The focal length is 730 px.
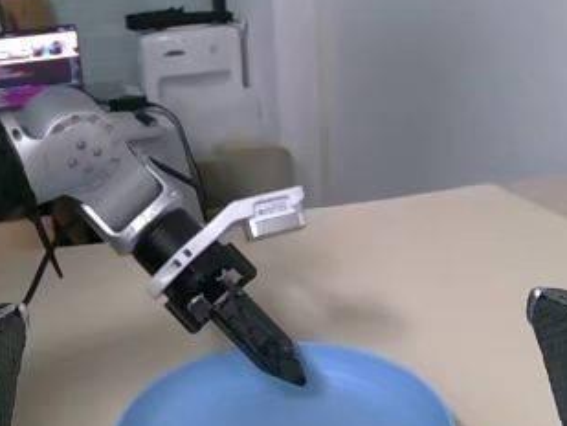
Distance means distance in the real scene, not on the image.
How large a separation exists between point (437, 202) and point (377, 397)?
1.400 ft

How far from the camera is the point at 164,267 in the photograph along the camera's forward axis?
45.7 centimetres

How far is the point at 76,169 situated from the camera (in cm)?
44.3

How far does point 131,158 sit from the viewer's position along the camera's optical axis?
0.468 m

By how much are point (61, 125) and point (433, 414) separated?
0.275m

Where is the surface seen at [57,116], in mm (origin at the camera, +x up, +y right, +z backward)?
(58, -136, -432)

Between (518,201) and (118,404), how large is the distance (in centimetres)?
53.0

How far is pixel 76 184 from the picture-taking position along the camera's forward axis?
44.7 cm

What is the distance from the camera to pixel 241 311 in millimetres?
455

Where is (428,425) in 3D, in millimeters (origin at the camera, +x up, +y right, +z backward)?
(-119, 81, -403)

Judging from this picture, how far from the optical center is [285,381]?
0.457 m

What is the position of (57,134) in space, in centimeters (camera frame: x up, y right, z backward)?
(4.7, -13.6, -43.0)

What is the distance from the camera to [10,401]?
0.090 metres

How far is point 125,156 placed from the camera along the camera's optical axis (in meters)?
0.465

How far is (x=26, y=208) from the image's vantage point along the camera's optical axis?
435mm
